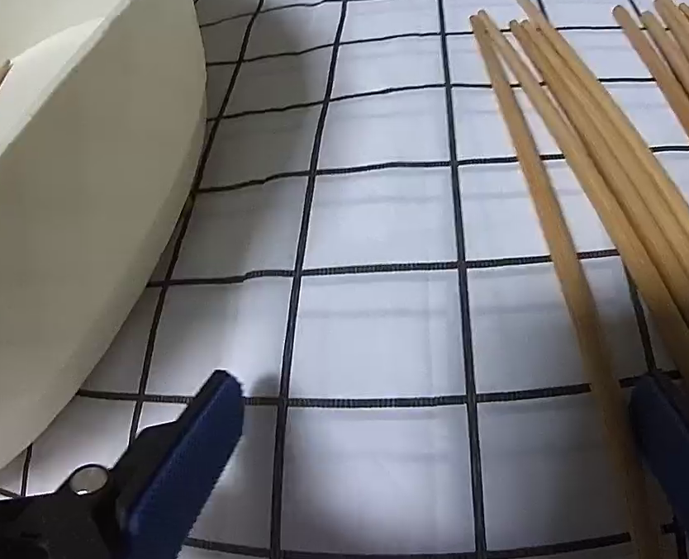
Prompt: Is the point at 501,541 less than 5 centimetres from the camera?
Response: no

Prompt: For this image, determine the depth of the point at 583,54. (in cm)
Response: It's about 17.3 centimetres away.

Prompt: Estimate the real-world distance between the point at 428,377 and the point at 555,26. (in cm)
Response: Roughly 16.3 centimetres.

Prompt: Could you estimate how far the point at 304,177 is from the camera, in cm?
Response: The depth is 16.8 centimetres.

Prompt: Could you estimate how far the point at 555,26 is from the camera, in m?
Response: Looks like 0.185 metres.

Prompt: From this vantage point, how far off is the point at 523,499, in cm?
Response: Close to 10.3 centimetres.

